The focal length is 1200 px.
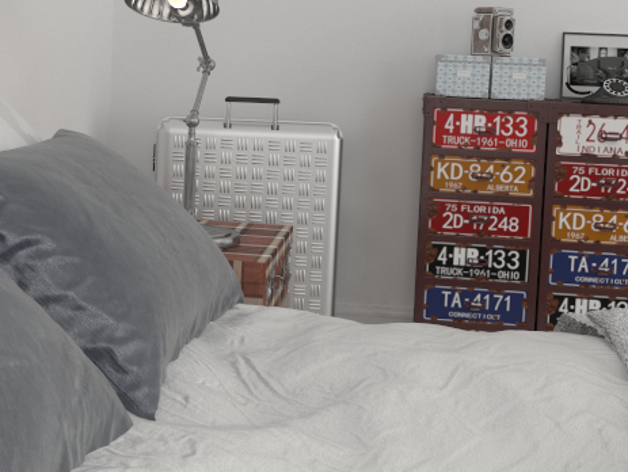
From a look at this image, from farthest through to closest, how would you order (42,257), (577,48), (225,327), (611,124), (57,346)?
1. (577,48)
2. (611,124)
3. (225,327)
4. (42,257)
5. (57,346)

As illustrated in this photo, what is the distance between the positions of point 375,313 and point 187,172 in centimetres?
128

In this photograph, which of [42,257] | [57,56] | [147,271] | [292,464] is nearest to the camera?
[292,464]

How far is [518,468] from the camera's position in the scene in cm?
162

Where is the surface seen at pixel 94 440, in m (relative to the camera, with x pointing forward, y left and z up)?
(1.38, 0.25, -0.23)

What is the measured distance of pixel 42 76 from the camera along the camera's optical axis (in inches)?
131

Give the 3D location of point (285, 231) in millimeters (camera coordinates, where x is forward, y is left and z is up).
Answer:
(3341, 80, 14)

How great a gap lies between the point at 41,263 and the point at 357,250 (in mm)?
2542

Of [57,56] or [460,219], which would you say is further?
[460,219]

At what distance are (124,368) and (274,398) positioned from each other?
0.28 m

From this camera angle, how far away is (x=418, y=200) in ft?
13.4

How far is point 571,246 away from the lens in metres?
3.77

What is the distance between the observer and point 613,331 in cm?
217

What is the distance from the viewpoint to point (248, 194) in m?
3.81

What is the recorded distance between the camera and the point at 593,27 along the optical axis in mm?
3945

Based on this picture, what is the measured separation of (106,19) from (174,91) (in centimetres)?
34

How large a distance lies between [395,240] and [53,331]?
2.81m

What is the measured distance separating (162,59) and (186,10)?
1232 mm

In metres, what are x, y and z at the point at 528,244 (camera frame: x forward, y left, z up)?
(3.78, -0.66, -0.02)

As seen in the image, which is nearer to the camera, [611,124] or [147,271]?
[147,271]

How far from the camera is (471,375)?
1.86 metres

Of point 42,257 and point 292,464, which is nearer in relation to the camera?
point 292,464

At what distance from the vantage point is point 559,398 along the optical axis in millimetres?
1801
